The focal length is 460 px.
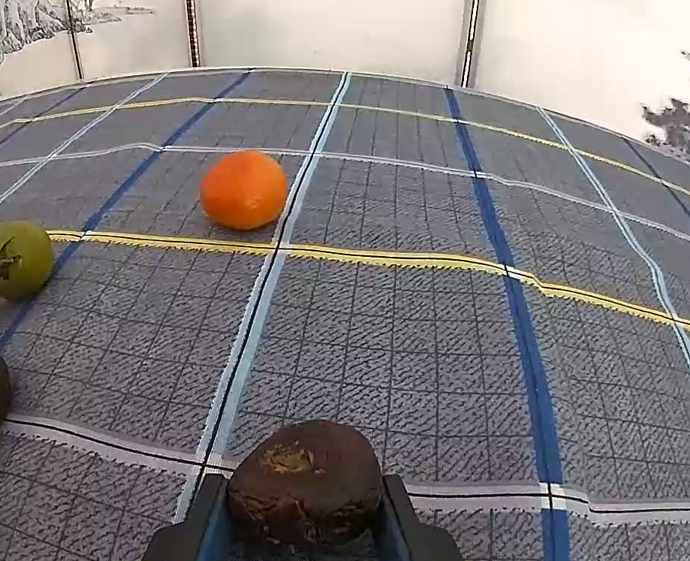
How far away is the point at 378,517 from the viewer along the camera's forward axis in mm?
98

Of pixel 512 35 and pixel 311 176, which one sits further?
pixel 512 35

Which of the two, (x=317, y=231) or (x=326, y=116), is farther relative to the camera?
(x=326, y=116)

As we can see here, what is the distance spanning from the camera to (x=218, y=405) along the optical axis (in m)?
0.141

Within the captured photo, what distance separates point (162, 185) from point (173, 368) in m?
0.142

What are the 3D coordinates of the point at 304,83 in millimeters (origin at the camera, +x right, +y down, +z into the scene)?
(-35, -195, 427)

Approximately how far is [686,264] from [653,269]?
0.045 metres

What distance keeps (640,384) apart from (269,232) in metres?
0.180

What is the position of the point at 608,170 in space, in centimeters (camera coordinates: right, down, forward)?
(22.3, -10.3, 34.3)

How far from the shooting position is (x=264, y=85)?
41.9 centimetres

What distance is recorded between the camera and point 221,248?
0.678 ft

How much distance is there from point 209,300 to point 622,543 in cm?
17.5

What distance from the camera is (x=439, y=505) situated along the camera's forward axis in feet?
0.389

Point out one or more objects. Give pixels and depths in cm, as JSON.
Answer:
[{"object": "checked tablecloth", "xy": [453, 349], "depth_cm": 16.7}]

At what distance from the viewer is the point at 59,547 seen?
96mm

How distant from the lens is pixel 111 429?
130 mm

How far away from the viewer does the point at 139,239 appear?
8.26 inches

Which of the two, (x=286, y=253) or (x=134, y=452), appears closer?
(x=134, y=452)
